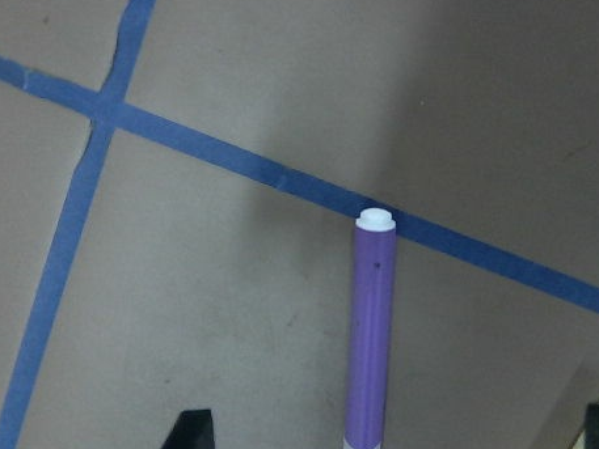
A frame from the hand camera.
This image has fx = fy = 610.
**Question:** Estimate the distance between the camera and pixel (x=378, y=250). [cm]
**Answer:** 22.7

**Question:** Distance between pixel (x=454, y=392) and pixel (x=532, y=254) please
[cm]
**Answer:** 6.7

**Question:** Compute the depth of pixel (x=198, y=308) in camera coordinates. [cm]
**Answer:** 25.3

**Question:** I want to know how far pixel (x=532, y=254) is from the camera. [cm]
**Answer:** 23.5

**Question:** What is the depth value of pixel (x=26, y=84)? [cm]
**Answer:** 23.5

**Question:** From the camera's point of view, is pixel (x=283, y=190) more than 17 centimetres away?
**Answer:** yep

**Question:** I'd like the distance from the camera to pixel (x=181, y=107). [cm]
**Answer:** 23.3

**Question:** Depth of pixel (x=454, y=392) from the viewer? [cm]
**Answer:** 25.3

